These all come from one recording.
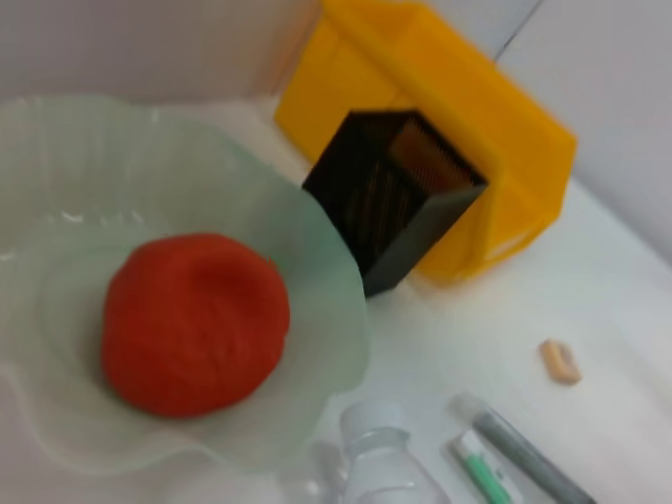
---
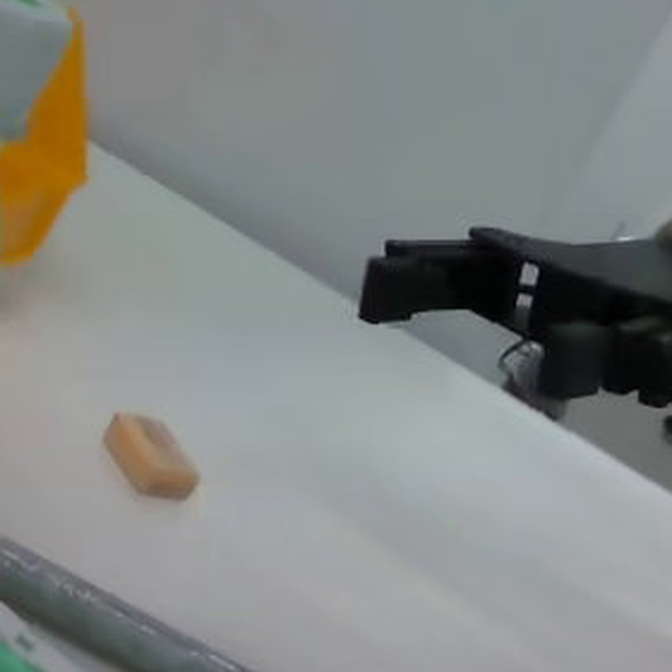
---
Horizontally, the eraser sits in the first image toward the right.
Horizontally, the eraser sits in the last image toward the left.
